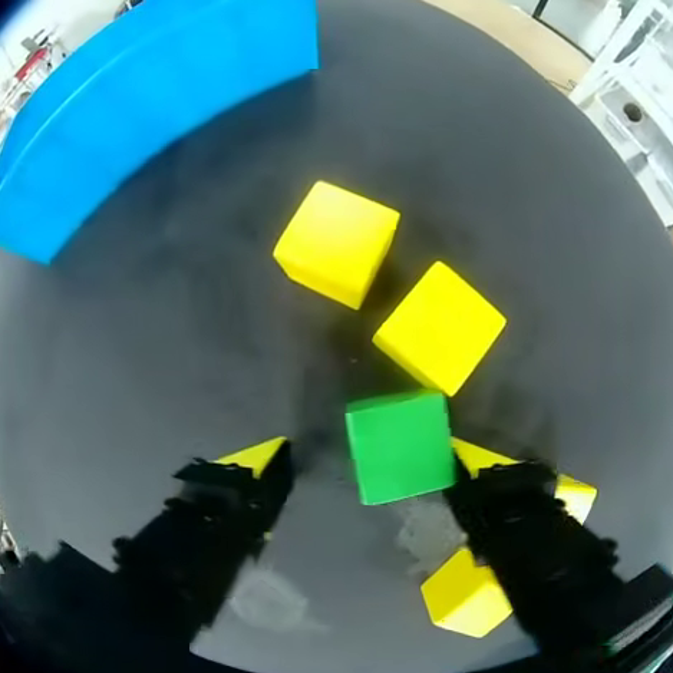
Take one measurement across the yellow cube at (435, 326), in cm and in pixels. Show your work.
Physical size ≈ 2.8 cm
Opposite edges: (404, 300), (478, 362)
Apparent size = √((478 - 404)² + (362 - 300)²) = 97 px
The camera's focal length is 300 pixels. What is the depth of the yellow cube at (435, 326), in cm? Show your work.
Depth = focal length × physical size / apparent size = 300 × 2.8 / 97 = 8.7 cm
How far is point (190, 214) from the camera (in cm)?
11.0
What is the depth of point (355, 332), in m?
0.110
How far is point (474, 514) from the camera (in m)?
0.070
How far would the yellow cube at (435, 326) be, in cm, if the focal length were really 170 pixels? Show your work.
Depth = focal length × physical size / apparent size = 170 × 2.8 / 97 = 4.9 cm
